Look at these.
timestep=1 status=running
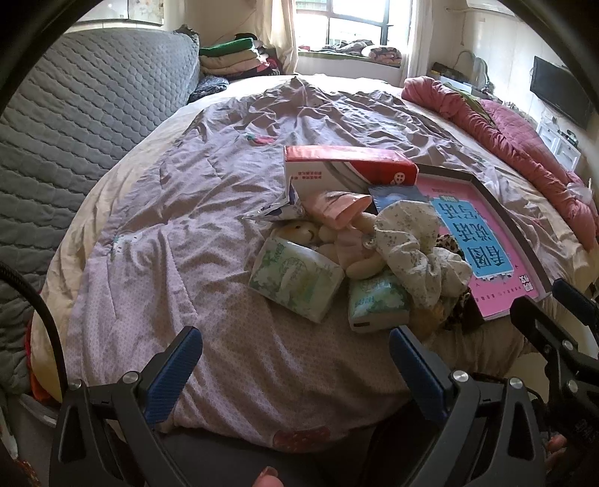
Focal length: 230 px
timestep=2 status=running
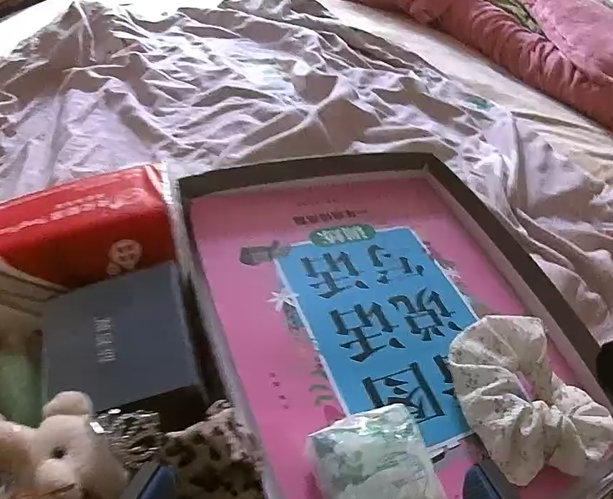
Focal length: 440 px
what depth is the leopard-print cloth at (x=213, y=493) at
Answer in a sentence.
As far as I can tell, the leopard-print cloth at (x=213, y=493) is 0.143 m from the camera.
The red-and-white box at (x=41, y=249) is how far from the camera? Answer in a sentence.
The distance from the camera to the red-and-white box at (x=41, y=249) is 0.200 m.
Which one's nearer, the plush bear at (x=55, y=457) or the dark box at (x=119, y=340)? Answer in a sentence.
In the depth comparison of the plush bear at (x=55, y=457) and the dark box at (x=119, y=340), the closer one is the plush bear.
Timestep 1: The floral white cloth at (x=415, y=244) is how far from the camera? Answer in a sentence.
Along the camera's viewing axis, the floral white cloth at (x=415, y=244) is 0.165 m out.
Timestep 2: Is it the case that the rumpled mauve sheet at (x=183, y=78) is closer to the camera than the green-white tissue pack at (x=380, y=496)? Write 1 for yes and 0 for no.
0
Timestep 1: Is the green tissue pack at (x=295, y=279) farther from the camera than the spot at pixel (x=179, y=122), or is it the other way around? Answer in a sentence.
As for the green tissue pack at (x=295, y=279) and the spot at pixel (x=179, y=122), the farther away is the spot at pixel (x=179, y=122).
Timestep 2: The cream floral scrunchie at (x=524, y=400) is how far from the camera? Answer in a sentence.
From the lens, the cream floral scrunchie at (x=524, y=400) is about 0.210 m away.
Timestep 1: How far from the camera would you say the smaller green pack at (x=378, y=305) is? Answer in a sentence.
Along the camera's viewing axis, the smaller green pack at (x=378, y=305) is 0.179 m out.
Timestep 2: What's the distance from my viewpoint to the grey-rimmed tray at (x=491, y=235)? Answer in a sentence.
The grey-rimmed tray at (x=491, y=235) appears at a camera distance of 0.326 m.
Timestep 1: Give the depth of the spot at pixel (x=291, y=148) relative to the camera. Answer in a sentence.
The distance from the camera to the spot at pixel (x=291, y=148) comes out to 0.282 m.
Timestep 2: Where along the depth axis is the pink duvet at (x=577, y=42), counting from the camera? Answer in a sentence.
Measured from the camera, the pink duvet at (x=577, y=42) is 0.735 m away.
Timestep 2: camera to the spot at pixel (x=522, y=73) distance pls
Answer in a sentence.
Seen from the camera, the spot at pixel (x=522, y=73) lies at a depth of 0.778 m.
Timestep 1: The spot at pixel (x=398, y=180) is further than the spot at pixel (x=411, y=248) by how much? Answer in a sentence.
Along the viewing axis, the spot at pixel (x=398, y=180) lies beyond the spot at pixel (x=411, y=248) by 0.102 m.
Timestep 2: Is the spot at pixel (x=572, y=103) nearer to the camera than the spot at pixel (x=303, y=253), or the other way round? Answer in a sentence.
Comparing how far the spot at pixel (x=303, y=253) and the spot at pixel (x=572, y=103) are from the camera, the nearer is the spot at pixel (x=303, y=253).
